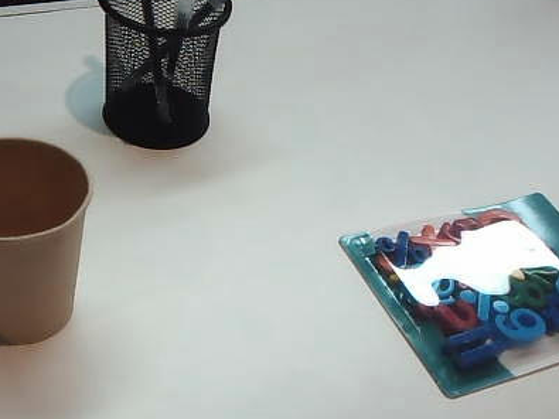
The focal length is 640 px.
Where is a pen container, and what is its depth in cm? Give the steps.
Position in the image: (177, 65)
Endpoints: (106, 59), (214, 59)
Apparent size = 214 − 106 = 108 px
Real size ≈ 7.5 cm
Distance = focal length × real size ÷ apparent size = 640 × 7.5 ÷ 108 = 44.4 cm
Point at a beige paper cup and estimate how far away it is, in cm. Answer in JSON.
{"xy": [4, 201], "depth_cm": 34.6}
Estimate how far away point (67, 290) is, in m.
0.338
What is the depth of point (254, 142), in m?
0.499
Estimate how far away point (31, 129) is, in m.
0.477
